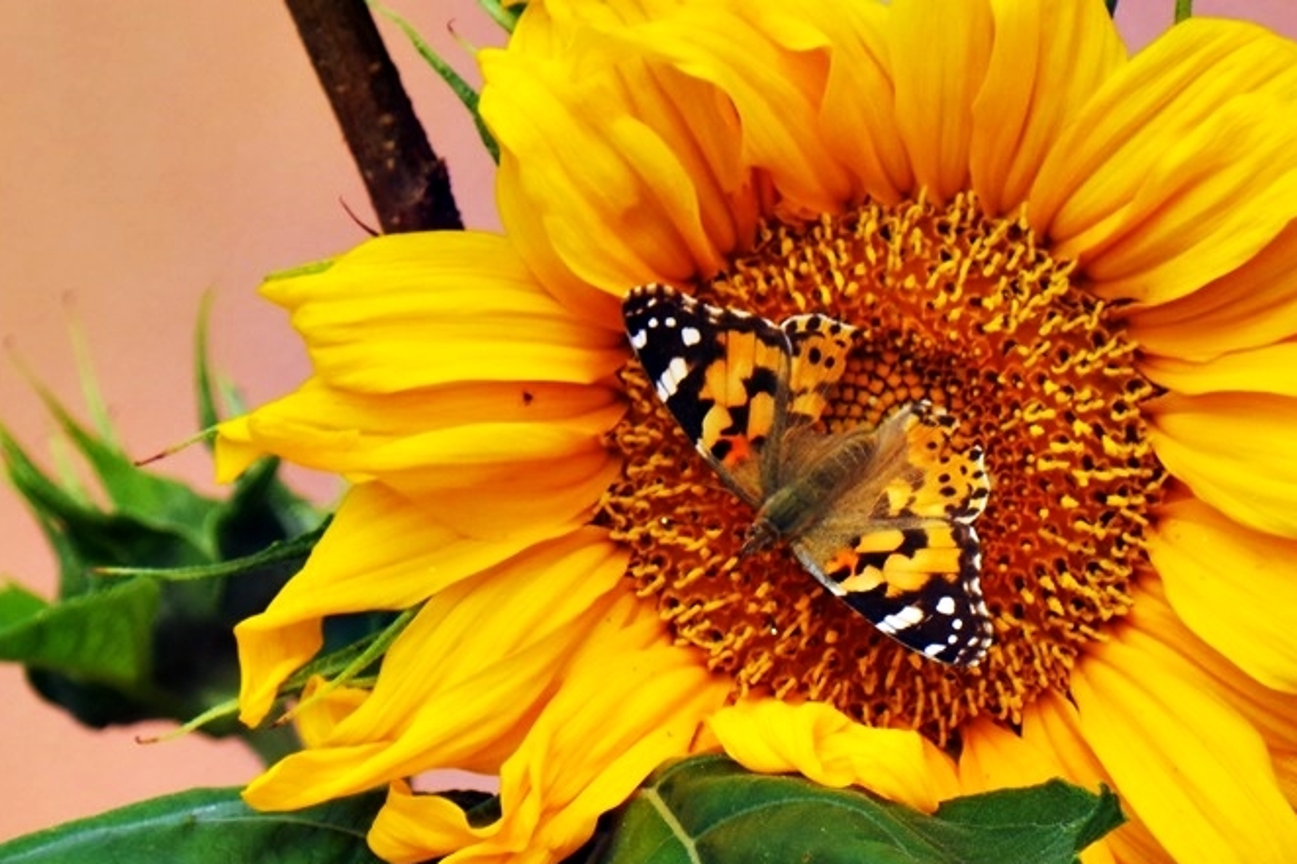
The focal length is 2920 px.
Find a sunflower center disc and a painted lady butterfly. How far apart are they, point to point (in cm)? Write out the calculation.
Sunflower center disc: at (1004, 402), depth ≈ 34.6 cm
Painted lady butterfly: at (819, 475), depth ≈ 34.8 cm
Offset across the image ≈ 2.3 cm
Depth offset = 34.8 - 34.6 = 0.2 cm
Straight-line distance = √(offset across the image² + depth offset²) = √(2.3² + 0.2²) = 2.3 cm
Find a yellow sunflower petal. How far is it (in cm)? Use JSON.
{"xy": [422, 426], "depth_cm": 32.7}
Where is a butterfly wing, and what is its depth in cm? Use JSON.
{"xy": [913, 541], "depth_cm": 34.2}
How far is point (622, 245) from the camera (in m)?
0.328
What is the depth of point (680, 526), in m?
0.351
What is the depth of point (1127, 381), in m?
0.345
